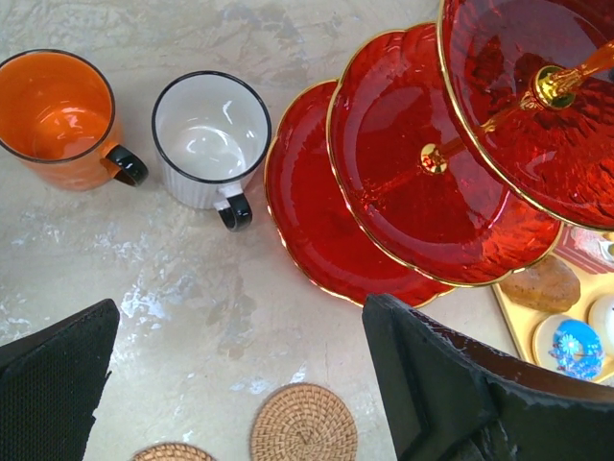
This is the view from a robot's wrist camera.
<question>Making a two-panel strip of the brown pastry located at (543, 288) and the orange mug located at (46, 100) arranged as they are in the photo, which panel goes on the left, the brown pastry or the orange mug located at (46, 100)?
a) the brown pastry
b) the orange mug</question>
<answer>b</answer>
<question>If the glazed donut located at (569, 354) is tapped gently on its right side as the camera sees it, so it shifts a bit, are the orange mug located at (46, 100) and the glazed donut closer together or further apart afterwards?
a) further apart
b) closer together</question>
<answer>b</answer>
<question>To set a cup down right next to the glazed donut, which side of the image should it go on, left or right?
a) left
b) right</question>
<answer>b</answer>
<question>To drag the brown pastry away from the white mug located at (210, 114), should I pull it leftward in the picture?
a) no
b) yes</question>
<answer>a</answer>
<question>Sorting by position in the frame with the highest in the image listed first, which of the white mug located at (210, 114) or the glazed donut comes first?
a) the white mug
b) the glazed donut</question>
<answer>a</answer>
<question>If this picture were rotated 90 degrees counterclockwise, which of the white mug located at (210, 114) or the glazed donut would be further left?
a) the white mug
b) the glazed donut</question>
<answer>a</answer>
